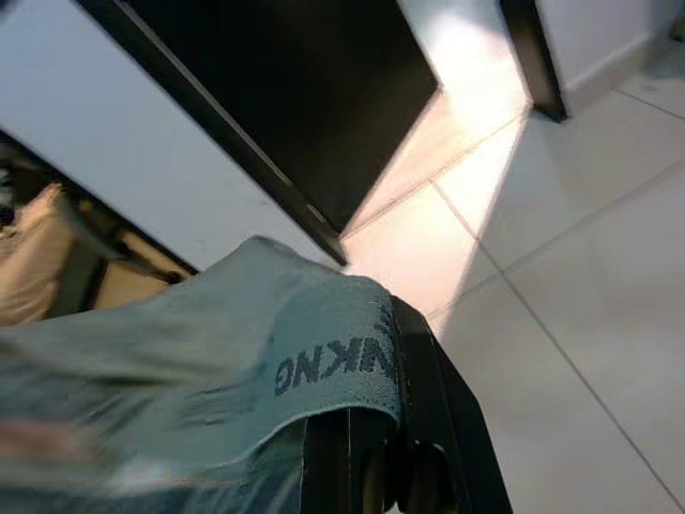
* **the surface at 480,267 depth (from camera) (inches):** 41
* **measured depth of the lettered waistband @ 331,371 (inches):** 3
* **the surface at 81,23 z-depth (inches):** 33
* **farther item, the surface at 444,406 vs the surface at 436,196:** surface at 436,196
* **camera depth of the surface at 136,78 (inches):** 36
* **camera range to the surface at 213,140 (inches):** 40
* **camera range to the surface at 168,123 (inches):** 39
